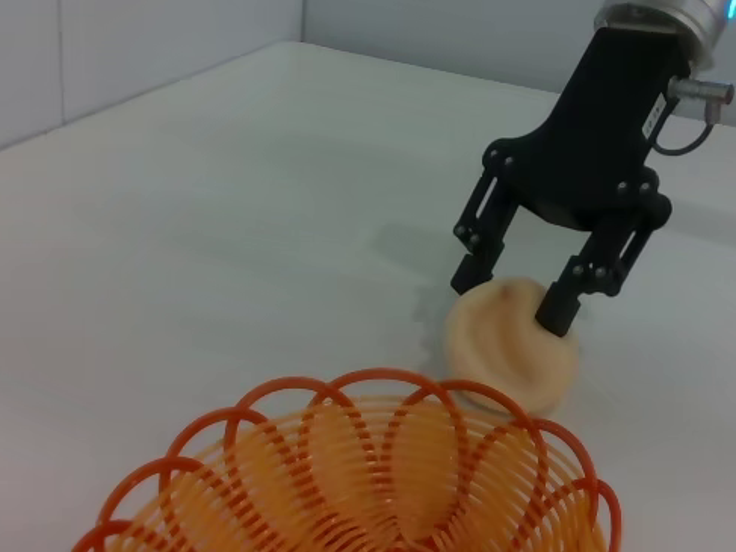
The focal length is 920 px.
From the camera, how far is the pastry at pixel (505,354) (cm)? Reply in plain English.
The pastry at pixel (505,354) sits 40.3 centimeters from the camera.
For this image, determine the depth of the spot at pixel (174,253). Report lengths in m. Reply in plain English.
The spot at pixel (174,253) is at a depth of 0.491 meters.
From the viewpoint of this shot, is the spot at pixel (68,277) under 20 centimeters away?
no
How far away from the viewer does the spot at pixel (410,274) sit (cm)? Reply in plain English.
From the lens, the spot at pixel (410,274) is about 50.3 centimeters away.
